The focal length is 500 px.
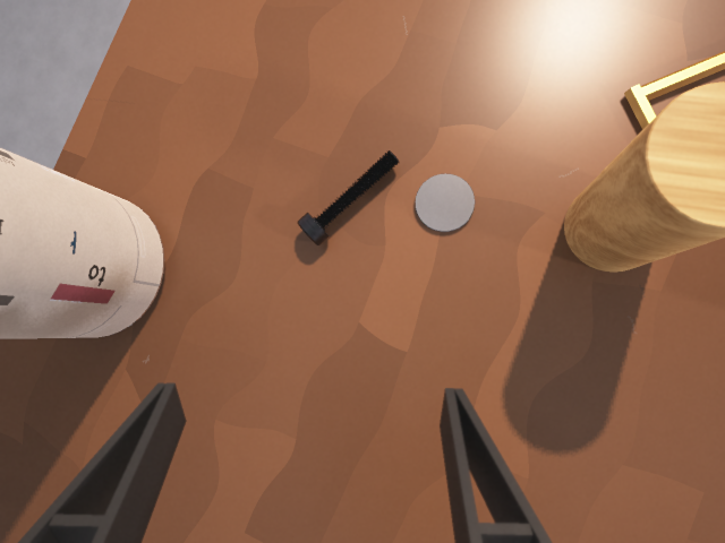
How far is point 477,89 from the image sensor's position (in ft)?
0.572

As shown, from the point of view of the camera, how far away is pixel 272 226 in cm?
18.0

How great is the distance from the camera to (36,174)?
0.132 m

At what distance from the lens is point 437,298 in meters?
0.168

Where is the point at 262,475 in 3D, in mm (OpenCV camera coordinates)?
(-34, 70, 170)

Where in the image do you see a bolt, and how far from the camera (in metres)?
(346, 199), 0.169 metres

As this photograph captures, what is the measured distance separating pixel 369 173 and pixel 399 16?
0.207 feet

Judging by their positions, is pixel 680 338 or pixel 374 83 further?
pixel 374 83

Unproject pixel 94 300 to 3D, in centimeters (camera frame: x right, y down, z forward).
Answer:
(-8.2, 0.9, 15.1)

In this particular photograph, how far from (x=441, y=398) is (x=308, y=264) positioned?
6.5 centimetres

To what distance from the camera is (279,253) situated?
179 mm

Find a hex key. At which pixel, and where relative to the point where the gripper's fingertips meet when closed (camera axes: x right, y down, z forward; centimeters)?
[670, 84], offset (10.8, -8.5, 6.6)

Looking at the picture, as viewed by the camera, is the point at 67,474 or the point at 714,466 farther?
the point at 67,474

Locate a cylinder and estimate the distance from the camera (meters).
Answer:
(657, 189), 0.096 meters

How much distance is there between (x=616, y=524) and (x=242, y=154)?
0.576ft

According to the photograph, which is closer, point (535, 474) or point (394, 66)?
point (535, 474)

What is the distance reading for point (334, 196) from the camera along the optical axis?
17.8 cm

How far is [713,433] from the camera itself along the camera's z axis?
0.150m

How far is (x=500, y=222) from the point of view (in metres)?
0.168

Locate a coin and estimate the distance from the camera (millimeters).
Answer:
[444,203], 169 millimeters

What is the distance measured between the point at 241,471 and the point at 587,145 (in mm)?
162
